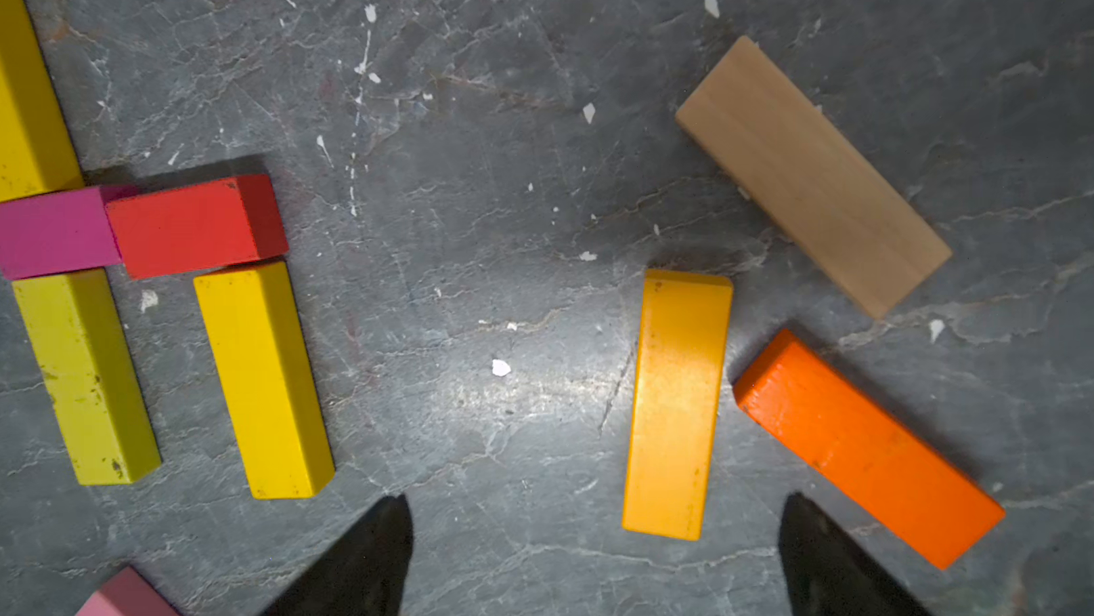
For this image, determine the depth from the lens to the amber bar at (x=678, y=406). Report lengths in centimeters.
The amber bar at (x=678, y=406) has a depth from the camera of 15.8 centimeters.
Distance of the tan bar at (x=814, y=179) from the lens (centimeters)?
The range from the camera to the tan bar at (x=814, y=179) is 14.1 centimeters.
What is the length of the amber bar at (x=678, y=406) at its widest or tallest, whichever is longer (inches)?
The estimate for the length of the amber bar at (x=678, y=406) is 3.6 inches.
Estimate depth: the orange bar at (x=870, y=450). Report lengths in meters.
The orange bar at (x=870, y=450) lies at roughly 0.155 meters from the camera.
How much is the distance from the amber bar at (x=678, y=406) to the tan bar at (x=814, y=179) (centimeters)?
The vector from the amber bar at (x=678, y=406) to the tan bar at (x=814, y=179) has a length of 8.3 centimeters.
